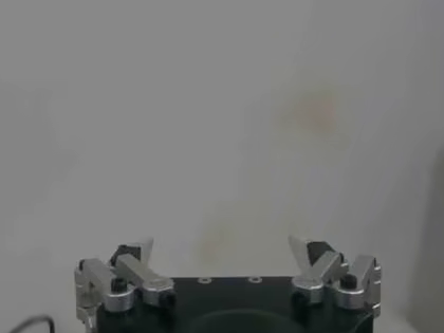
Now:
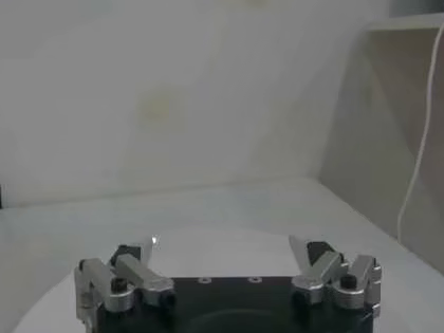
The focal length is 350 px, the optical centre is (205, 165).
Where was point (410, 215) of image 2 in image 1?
out of view
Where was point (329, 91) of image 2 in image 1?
[413, 217]
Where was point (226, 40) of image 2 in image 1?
[290, 169]
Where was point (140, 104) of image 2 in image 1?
[197, 238]
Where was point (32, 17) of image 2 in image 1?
[93, 158]
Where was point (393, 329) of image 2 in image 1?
out of view
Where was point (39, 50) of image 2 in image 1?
[98, 188]
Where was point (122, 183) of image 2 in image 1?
hidden
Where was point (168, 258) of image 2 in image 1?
out of view
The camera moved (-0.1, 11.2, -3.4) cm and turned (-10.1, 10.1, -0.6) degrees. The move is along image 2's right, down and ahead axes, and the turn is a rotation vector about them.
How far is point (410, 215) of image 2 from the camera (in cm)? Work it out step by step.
In image 1: out of view, so can't triangulate
Depth ≈ 72.9 cm
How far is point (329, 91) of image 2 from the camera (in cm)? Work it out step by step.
In image 1: (413, 217)
Lens distortion: small
Without the rotation = (413, 217) rotated by (10.1, -10.1, 0.6) degrees = (335, 155)
Parallax in y = 155 - 91 = 64 px
Pixels from centre = 155 - 165 = -10 px
Depth = (focal length × move down - pixels from centre × move ahead) / parallax = (350 × 11.2 - (-10) × (-3.4)) / 64 = (3920 - 34) / 64 = 3886 / 64 = 60.7 cm
